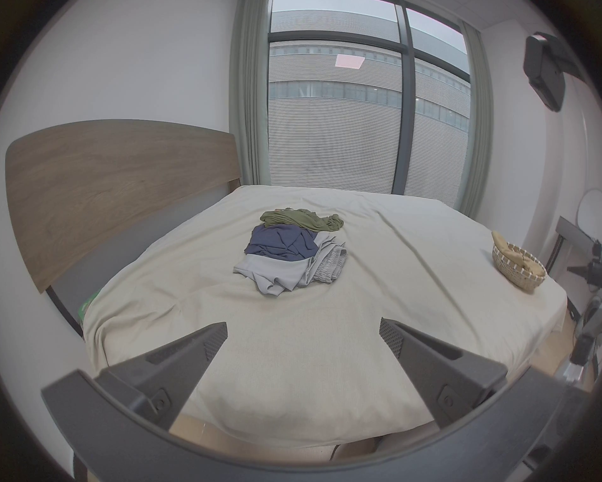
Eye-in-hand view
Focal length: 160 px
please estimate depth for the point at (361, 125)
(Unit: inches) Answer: Maybe 54.2 inches.
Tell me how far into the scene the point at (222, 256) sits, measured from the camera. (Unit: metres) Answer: 0.450 metres or so.
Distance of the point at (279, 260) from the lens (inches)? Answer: Close to 16.3 inches.
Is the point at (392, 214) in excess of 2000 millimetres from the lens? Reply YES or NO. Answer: NO
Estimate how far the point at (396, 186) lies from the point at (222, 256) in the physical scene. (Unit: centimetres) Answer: They're about 182.7 centimetres apart.
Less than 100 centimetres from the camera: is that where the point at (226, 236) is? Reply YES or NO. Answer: YES
